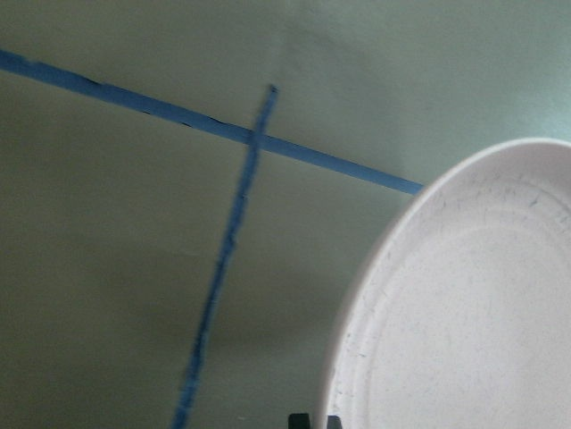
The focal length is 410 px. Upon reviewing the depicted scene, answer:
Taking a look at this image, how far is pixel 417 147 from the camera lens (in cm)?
33.1

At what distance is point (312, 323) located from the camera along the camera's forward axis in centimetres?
30.2

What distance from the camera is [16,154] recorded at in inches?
8.51

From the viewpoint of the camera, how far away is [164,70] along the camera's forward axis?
0.244 m

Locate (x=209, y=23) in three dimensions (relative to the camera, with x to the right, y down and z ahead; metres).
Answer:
(-0.047, -0.118, 0.254)

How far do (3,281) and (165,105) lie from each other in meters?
0.130

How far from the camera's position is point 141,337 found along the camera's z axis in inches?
9.88

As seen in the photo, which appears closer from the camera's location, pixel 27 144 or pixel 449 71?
pixel 27 144

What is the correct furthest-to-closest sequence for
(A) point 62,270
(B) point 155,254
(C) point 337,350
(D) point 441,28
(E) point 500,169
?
(D) point 441,28
(B) point 155,254
(A) point 62,270
(E) point 500,169
(C) point 337,350

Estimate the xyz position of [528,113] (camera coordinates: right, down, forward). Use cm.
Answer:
(22.5, -9.6, 38.4)

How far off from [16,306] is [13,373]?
0.037m

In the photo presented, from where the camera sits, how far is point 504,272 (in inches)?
8.79

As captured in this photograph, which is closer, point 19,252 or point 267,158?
point 19,252

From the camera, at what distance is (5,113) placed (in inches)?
8.37

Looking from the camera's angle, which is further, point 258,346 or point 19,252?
point 258,346

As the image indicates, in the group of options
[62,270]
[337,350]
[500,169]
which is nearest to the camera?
[337,350]

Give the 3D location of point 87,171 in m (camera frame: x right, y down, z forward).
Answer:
(-0.110, -0.025, 0.231)

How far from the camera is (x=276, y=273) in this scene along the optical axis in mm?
286

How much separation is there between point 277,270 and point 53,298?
136 mm

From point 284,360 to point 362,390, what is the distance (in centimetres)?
11.8

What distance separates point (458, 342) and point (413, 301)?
0.035 metres

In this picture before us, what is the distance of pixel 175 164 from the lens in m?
0.251

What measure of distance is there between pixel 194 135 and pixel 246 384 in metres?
0.169
